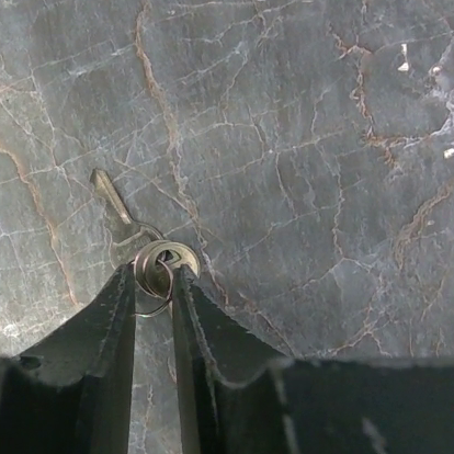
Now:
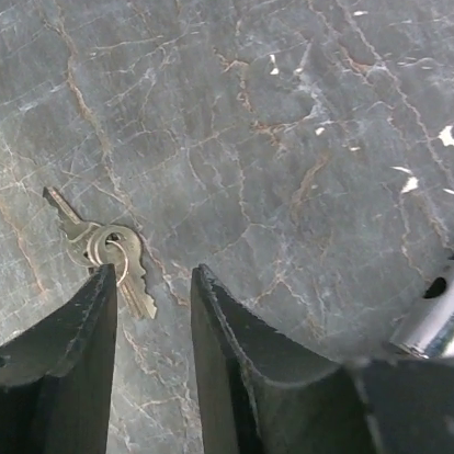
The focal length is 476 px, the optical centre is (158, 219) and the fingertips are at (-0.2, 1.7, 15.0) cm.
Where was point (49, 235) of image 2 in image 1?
[91, 237]
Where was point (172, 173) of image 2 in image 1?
[254, 182]
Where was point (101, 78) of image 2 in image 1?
[178, 46]
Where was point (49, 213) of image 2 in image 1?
[94, 210]
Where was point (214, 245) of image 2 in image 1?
[293, 278]
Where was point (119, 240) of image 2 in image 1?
[173, 260]
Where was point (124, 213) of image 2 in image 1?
[187, 223]
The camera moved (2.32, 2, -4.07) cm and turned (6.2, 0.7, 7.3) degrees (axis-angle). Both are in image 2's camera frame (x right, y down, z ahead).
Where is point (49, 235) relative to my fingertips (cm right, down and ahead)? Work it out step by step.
Match in image 1: (91, 237)
Lens distortion: small
With the camera's turn undone = (91, 237) rotated by (-6.2, -0.7, -7.3) degrees = (90, 298)
Parallax in y = 298 - 235 = 63 px
Pixels from centre = 298 - 219 = 79 px
Depth = (focal length * move down - pixels from centre * move ahead) / parallax = (476 * 2 - 79 * (-4.07)) / 63 = (952 - (-321.53)) / 63 = 1273.53 / 63 = 20.2 cm
Right of the camera = (x - centre x) * depth / focal length = (49 - 158) * 20.2 / 476 = -4.6 cm
Down from the camera = (y - centre y) * depth / focal length = (235 - 219) * 20.2 / 476 = 0.7 cm
From the fingertips = (right, down, depth) - fingertips = (-4.6, 0.7, 20.2) - (-0.2, 1.7, 15.0) = (-4.4, -1.0, 5.2) cm
Would the fingertips close on that exact spot? no
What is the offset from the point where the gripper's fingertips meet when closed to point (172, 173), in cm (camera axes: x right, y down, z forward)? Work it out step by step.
Match in image 1: (254, 182)
Lens distortion: small
With the camera's turn undone = (254, 182) rotated by (-6.2, -0.7, -7.3) degrees = (245, 222)
Parallax in x = 245 - 172 = 73 px
Pixels from centre = 245 - 158 = 87 px
Depth = (focal length * move right - pixels from centre * move ahead) / parallax = (476 * 2.32 - 87 * (-4.07)) / 73 = (1104.32 - (-354.09)) / 73 = 1458.41 / 73 = 20.0 cm
Right of the camera = (x - centre x) * depth / focal length = (172 - 158) * 20.0 / 476 = 0.6 cm
Down from the camera = (y - centre y) * depth / focal length = (173 - 219) * 20.0 / 476 = -1.9 cm
From the fingertips = (right, down, depth) - fingertips = (0.6, -1.9, 20.0) - (-0.2, 1.7, 15.0) = (0.8, -3.6, 5.0) cm
Would the fingertips close on that exact spot? no
